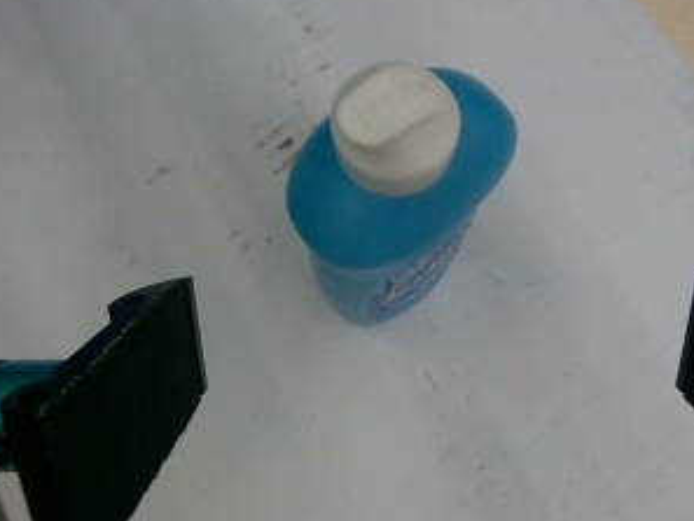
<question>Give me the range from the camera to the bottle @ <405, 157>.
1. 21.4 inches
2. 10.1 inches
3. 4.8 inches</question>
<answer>3</answer>
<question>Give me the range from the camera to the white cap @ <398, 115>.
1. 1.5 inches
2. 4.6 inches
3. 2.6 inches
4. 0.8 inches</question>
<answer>2</answer>
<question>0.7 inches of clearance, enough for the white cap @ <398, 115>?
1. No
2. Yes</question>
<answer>1</answer>
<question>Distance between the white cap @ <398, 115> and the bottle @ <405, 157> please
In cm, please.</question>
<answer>1.0 centimeters</answer>
